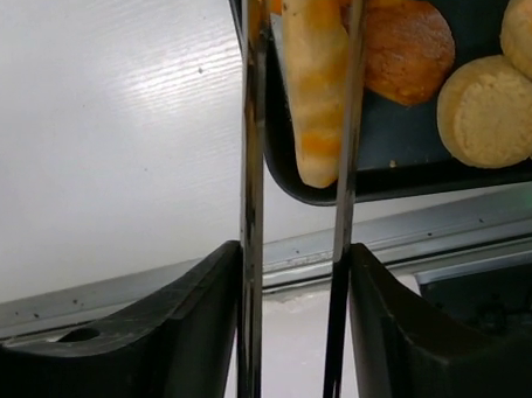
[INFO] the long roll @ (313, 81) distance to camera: 24.2 cm
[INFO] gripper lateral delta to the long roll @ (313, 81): right 0.6 cm
